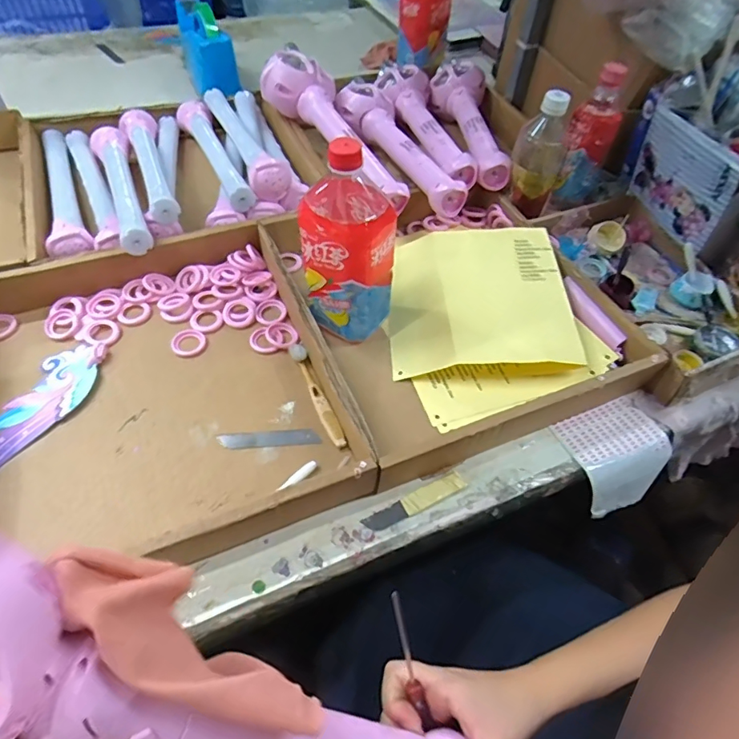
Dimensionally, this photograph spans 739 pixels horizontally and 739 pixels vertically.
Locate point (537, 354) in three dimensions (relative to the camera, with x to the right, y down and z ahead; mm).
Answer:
(187, -16, 548)

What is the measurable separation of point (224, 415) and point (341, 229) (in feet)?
0.750

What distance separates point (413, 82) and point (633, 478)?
0.702 m

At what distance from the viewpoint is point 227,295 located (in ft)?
1.969

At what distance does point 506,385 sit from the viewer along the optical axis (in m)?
0.560

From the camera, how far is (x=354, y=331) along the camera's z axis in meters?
0.560

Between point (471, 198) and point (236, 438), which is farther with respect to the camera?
point (471, 198)

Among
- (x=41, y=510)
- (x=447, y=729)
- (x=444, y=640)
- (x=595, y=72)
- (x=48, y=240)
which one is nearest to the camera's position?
(x=447, y=729)

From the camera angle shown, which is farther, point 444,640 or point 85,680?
point 444,640

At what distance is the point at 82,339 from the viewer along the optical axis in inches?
21.89

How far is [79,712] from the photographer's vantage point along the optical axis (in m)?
0.215

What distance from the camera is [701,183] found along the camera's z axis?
60.8 centimetres

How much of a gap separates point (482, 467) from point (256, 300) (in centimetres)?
33.0

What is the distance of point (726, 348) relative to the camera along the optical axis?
23.31 inches

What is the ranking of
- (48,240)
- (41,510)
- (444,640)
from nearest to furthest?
(41,510) → (444,640) → (48,240)

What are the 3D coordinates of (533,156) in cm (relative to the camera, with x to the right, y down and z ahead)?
(22.8, -29.6, 68.5)

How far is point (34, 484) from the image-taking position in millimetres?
435

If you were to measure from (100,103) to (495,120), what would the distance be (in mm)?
721

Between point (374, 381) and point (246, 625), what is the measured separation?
0.261 meters

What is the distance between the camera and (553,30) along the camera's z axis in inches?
29.12

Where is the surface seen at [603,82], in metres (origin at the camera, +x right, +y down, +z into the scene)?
(0.287, -0.351, 0.605)

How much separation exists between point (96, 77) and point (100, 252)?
597mm
